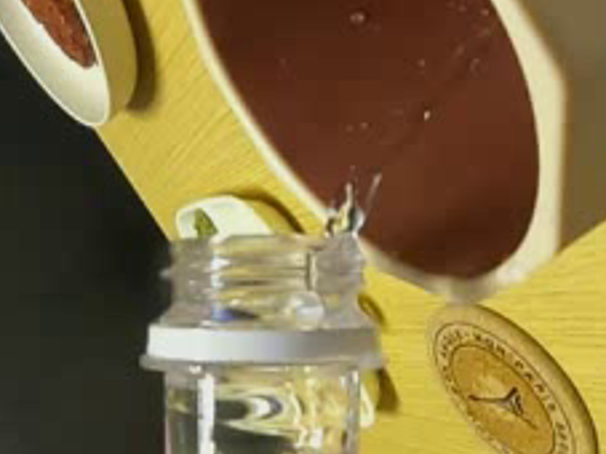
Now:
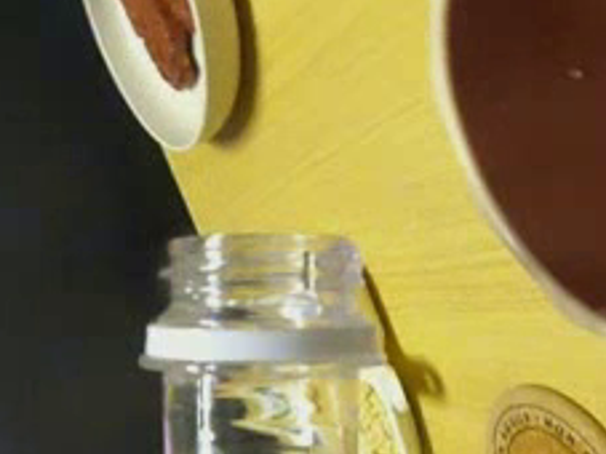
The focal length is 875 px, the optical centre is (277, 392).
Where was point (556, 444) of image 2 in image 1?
[490, 357]
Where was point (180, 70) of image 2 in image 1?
[81, 49]
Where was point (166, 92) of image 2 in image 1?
[76, 71]
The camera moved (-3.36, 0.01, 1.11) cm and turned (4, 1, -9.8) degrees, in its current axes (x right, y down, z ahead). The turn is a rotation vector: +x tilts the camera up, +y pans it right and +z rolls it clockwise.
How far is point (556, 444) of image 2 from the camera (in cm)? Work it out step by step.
Match in image 1: (490, 357)
Lens distortion: too large to triangulate
Estimated depth ≈ 37.7 cm
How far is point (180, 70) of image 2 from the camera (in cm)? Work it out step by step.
Match in image 1: (81, 49)
Lens distortion: too large to triangulate
Estimated depth ≈ 54.7 cm
